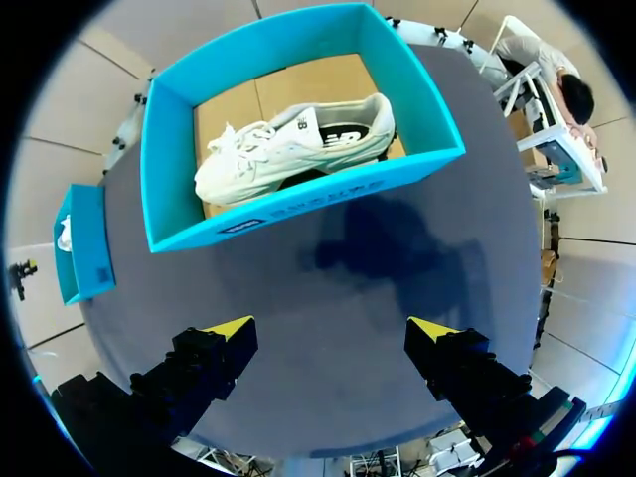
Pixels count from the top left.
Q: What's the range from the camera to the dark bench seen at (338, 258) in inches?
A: About 12.5 inches.
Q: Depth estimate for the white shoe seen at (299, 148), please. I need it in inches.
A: About 7.8 inches.
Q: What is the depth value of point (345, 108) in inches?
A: About 8.7 inches.
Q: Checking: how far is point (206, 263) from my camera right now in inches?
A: About 12.7 inches.
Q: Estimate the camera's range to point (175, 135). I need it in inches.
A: About 9.6 inches.
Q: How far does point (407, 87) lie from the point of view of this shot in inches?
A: About 8.2 inches.
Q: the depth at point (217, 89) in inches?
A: About 11.0 inches.
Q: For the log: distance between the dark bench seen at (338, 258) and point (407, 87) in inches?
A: About 10.8 inches.
